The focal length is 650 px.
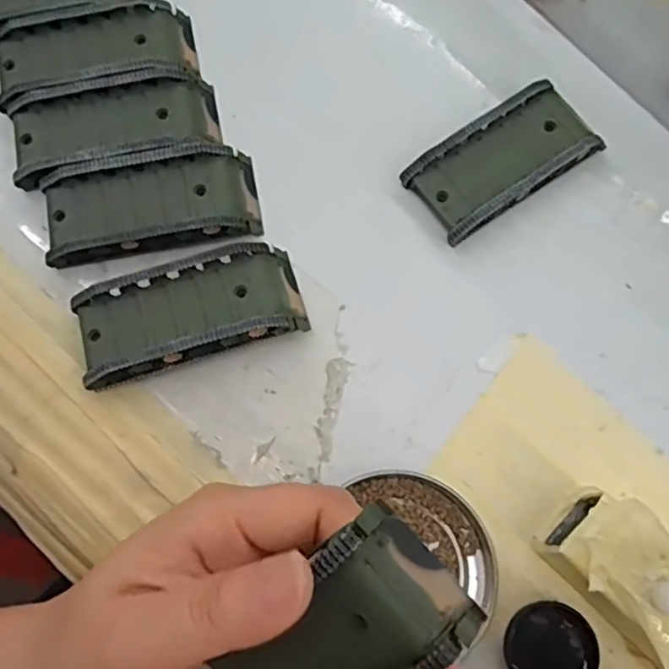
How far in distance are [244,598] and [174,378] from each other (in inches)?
5.73

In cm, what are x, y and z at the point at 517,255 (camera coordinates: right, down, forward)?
(8.7, -3.8, 30.9)

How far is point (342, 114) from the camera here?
33.4 centimetres

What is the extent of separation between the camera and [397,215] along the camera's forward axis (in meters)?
0.319

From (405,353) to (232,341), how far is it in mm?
78

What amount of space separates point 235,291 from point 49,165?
109 mm

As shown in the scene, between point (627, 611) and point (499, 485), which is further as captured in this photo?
point (499, 485)

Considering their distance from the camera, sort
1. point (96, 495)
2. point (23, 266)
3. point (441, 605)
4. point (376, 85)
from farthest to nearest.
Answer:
1. point (376, 85)
2. point (23, 266)
3. point (96, 495)
4. point (441, 605)

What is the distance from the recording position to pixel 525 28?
34.6 centimetres

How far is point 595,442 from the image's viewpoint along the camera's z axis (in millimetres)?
286

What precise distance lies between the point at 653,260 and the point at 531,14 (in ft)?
0.492

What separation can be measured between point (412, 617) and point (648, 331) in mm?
195

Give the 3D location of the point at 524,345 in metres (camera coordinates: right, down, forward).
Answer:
(0.088, 0.005, 0.297)

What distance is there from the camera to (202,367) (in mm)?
292

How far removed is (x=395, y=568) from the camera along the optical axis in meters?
0.175

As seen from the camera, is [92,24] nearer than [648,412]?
No

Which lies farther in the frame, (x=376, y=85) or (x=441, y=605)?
(x=376, y=85)

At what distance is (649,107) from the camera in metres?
0.337

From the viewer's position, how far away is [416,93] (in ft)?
1.073

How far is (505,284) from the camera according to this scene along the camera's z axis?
306mm

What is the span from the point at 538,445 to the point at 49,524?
0.211m

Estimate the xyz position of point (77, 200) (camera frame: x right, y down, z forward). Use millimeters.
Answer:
(-121, -63, 304)

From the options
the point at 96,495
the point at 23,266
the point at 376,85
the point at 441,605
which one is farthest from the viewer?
the point at 376,85
